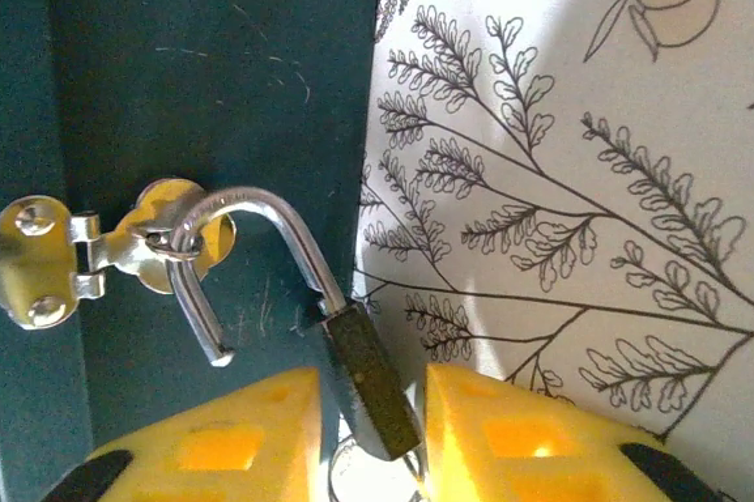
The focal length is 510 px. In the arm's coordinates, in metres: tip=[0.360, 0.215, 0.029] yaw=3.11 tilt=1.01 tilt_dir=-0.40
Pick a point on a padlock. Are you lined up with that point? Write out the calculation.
Padlock: at (363, 353)
Spot straight below the gripper: (374, 392)
Offset right in the picture ≈ -0.003 m
Offset up in the picture ≈ 0.007 m
Picture right, in the arm's axes = (cos(yaw), sin(yaw)) = (cos(3.11), sin(3.11)) = (-1.000, 0.032)
Picture up, in the arm's axes = (-sin(yaw), cos(yaw)) = (-0.032, -1.000)
Move = offset right × picture right + offset up × picture up = -0.003 × (-1.000, 0.032) + 0.007 × (-0.032, -1.000) = (0.003, -0.007) m
Target = tip + move = (0.360, 0.215) + (0.003, -0.007) = (0.363, 0.208) m
Distance to move = √(0.003² + (-0.007)²) = 0.008 m
Lined up (within 0.02 m)? 0.008 < 0.02, so yes
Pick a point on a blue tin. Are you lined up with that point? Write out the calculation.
Blue tin: at (208, 42)
Spot straight below the gripper: (374, 392)
Offset right in the picture ≈ -0.017 m
Offset up in the picture ≈ 0.063 m
Picture right, in the arm's axes = (cos(yaw), sin(yaw)) = (cos(3.11), sin(3.11)) = (-1.000, 0.032)
Picture up, in the arm's axes = (-sin(yaw), cos(yaw)) = (-0.032, -1.000)
Move = offset right × picture right + offset up × picture up = -0.017 × (-1.000, 0.032) + 0.063 × (-0.032, -1.000) = (0.015, -0.064) m
Target = tip + move = (0.360, 0.215) + (0.015, -0.064) = (0.375, 0.151) m
Distance to move = √(0.015² + (-0.064)²) = 0.066 m
Lined up (within 0.02 m)? 0.066 ≥ 0.02, so no
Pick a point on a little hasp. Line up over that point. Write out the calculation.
Little hasp: at (69, 259)
Spot straight below the gripper: (374, 392)
Offset right in the picture ≈ -0.018 m
Offset up in the picture ≈ 0.028 m
Picture right, in the arm's axes = (cos(yaw), sin(yaw)) = (cos(3.11), sin(3.11)) = (-1.000, 0.032)
Picture up, in the arm's axes = (-sin(yaw), cos(yaw)) = (-0.032, -1.000)
Move = offset right × picture right + offset up × picture up = -0.018 × (-1.000, 0.032) + 0.028 × (-0.032, -1.000) = (0.017, -0.029) m
Target = tip + move = (0.360, 0.215) + (0.017, -0.029) = (0.377, 0.186) m
Distance to move = √(0.017² + (-0.029)²) = 0.034 m
Lined up already (within 0.02 m)? 0.034 ≥ 0.02, so no
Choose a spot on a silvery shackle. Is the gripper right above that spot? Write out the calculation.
Silvery shackle: at (278, 222)
Spot straight below the gripper: (374, 392)
Offset right in the picture ≈ -0.015 m
Offset up in the picture ≈ 0.031 m
Picture right, in the arm's axes = (cos(yaw), sin(yaw)) = (cos(3.11), sin(3.11)) = (-1.000, 0.032)
Picture up, in the arm's axes = (-sin(yaw), cos(yaw)) = (-0.032, -1.000)
Move = offset right × picture right + offset up × picture up = -0.015 × (-1.000, 0.032) + 0.031 × (-0.032, -1.000) = (0.014, -0.031) m
Target = tip + move = (0.360, 0.215) + (0.014, -0.031) = (0.374, 0.184) m
Distance to move = √(0.014² + (-0.031)²) = 0.034 m
Lined up (within 0.02 m)? 0.034 ≥ 0.02, so no
